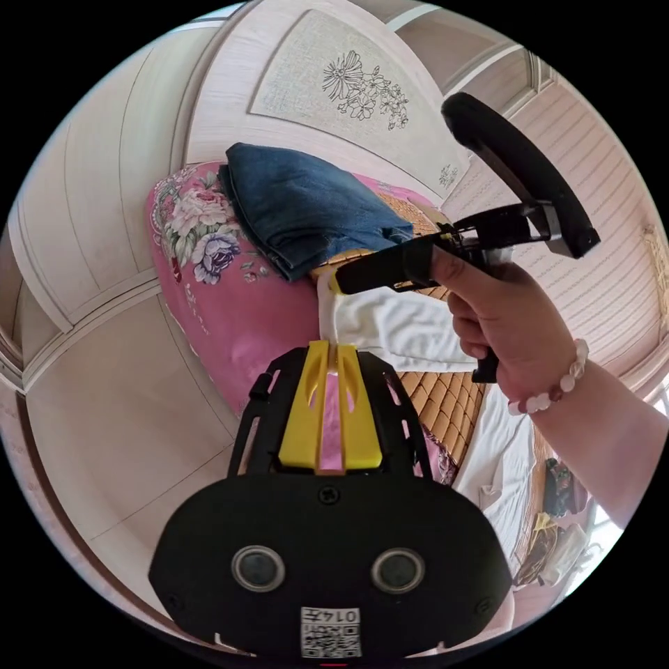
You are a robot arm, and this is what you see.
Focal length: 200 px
- Distance of point <339, 239> from the lens?
- Somewhere near 23.9 centimetres.
- how far away is point <339, 239> from point <313, 319>
- Roughly 11.7 centimetres.
- What is the distance between the camera and point <166, 384>?
- The depth is 57.3 centimetres.
- Give me the range from the camera to point <210, 330>.
- Point <210, 330> sits about 19.9 centimetres away.
- Depth of point <313, 319> from the viewer?
- 21.5 centimetres.
- What distance is point <454, 430> from the camera at?
- Close to 24.5 centimetres.
